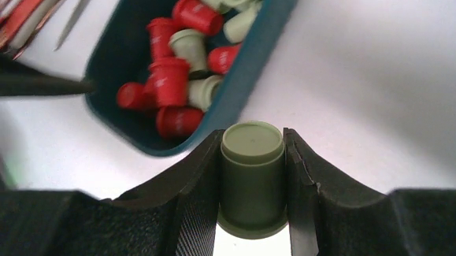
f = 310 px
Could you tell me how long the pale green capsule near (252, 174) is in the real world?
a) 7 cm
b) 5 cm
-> b
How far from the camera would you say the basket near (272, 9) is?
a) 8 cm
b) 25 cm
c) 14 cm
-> b
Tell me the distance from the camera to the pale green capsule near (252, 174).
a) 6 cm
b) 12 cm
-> b
